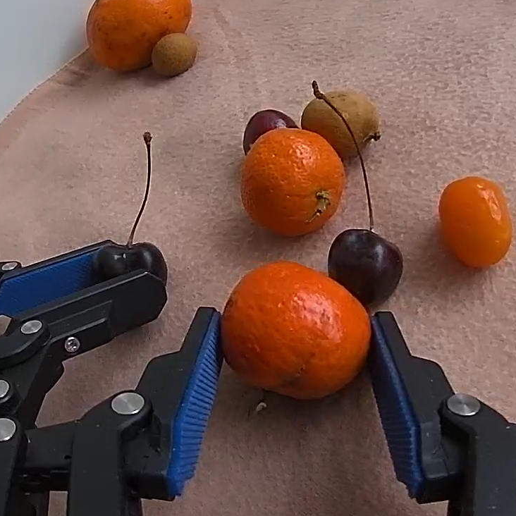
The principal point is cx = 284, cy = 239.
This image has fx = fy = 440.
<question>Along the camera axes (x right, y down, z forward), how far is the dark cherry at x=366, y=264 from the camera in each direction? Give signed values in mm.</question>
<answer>[22, 15, 125]</answer>
